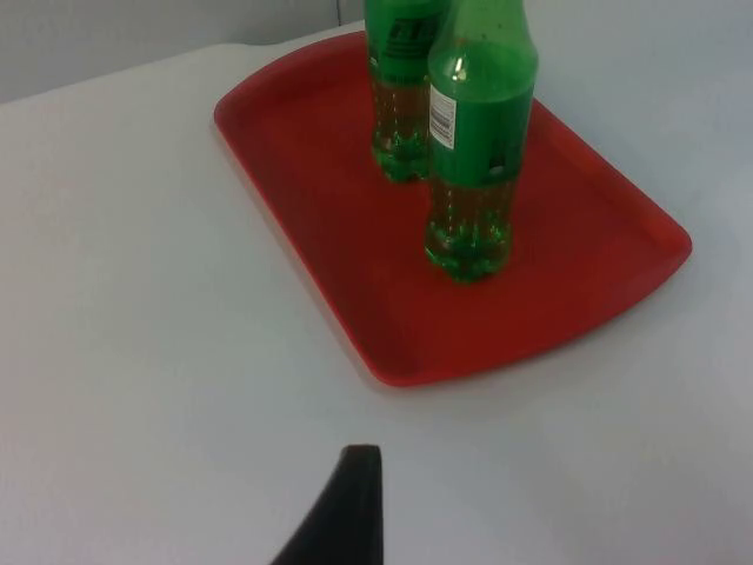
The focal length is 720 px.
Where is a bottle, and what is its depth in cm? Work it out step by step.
Pixel: (485, 55)
Edge pixels: (431, 139), (525, 141)
Size in the image = √((525 − 431)² + (141 − 139)²) = 94 px
True size ≈ 5.6 cm
Depth = focal length × true size / size in the image = 720 × 5.6 / 94 = 42.9 cm
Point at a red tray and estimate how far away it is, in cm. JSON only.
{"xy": [597, 246], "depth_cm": 53.4}
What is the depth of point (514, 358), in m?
0.460
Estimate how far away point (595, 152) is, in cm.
58.5
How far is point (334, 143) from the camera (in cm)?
62.1
